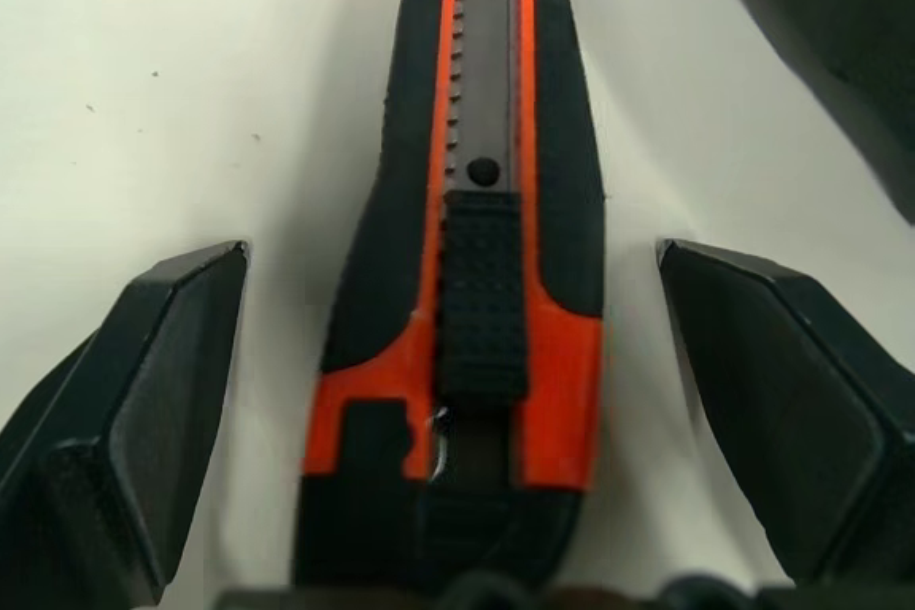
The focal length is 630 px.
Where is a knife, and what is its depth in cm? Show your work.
Position in the image: (477, 213)
Opposite edges: (364, 211), (602, 237)
Size in pixels = √((602 − 364)² + (237 − 211)²) = 239 px
Actual size ≈ 3.1 cm
Depth = focal length × actual size / size in pixels = 630 × 3.1 / 239 = 8.2 cm
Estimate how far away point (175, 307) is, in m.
0.07
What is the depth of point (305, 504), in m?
0.06
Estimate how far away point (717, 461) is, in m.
0.09
